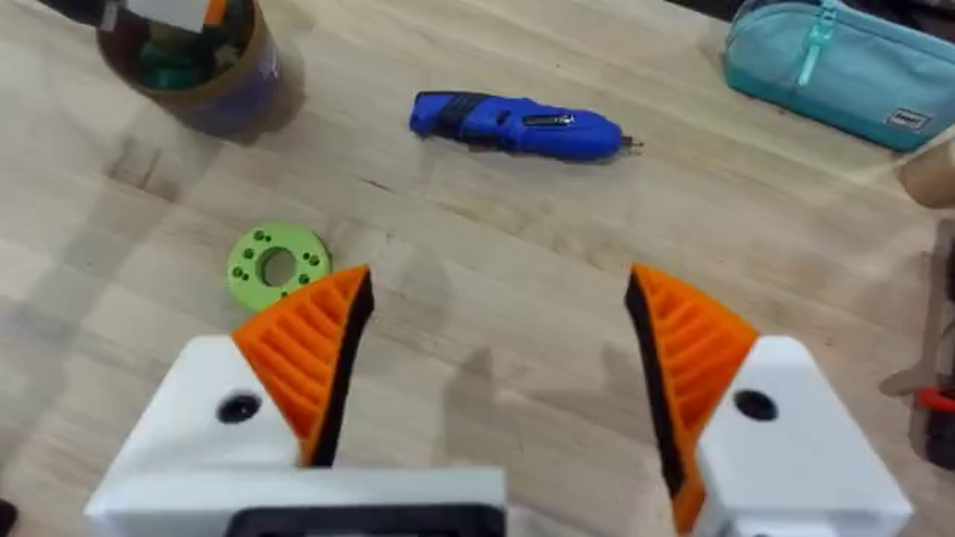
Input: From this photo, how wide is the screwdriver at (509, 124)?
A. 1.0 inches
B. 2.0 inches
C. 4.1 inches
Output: B.
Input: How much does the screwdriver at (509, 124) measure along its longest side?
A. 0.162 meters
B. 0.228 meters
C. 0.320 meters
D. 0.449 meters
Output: B.
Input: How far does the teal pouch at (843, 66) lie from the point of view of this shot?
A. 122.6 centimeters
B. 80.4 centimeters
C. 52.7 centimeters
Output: C.
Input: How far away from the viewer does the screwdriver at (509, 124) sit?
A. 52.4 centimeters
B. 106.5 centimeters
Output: A.
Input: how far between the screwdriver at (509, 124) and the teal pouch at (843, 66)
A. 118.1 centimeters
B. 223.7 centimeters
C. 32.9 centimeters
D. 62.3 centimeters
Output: C.
